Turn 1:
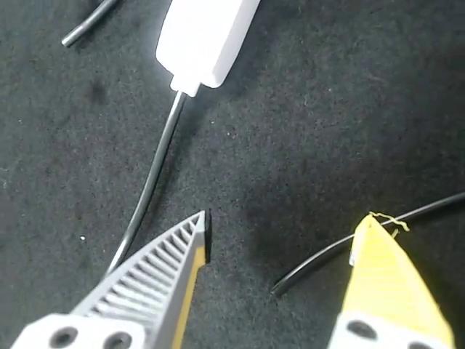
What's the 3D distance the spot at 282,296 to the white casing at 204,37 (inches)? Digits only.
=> 4.2
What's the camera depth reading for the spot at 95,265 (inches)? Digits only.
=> 6.4
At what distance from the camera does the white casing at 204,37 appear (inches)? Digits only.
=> 5.1
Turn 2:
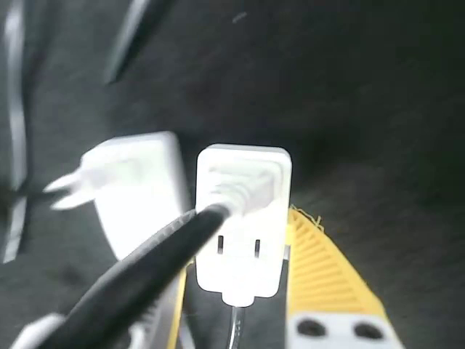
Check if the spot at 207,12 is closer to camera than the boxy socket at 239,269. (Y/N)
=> Y
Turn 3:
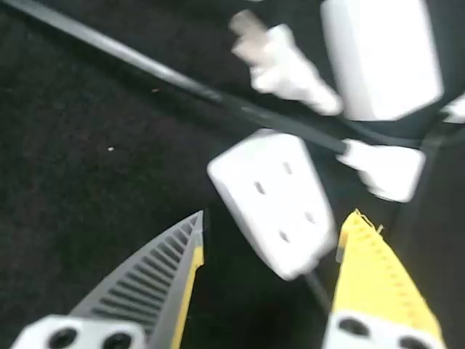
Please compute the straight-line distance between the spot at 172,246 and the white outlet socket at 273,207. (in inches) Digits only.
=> 1.5
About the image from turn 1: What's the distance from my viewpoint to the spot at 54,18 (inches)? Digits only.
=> 7.3
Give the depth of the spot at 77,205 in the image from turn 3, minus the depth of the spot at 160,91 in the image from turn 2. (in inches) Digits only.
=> -0.9
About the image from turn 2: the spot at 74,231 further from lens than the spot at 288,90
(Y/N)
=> Y
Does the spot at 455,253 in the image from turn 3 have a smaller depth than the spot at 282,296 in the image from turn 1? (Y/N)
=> N
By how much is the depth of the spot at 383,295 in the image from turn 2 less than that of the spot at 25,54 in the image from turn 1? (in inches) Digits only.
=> 1.5
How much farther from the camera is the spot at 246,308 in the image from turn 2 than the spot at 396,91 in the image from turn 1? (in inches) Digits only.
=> 1.5
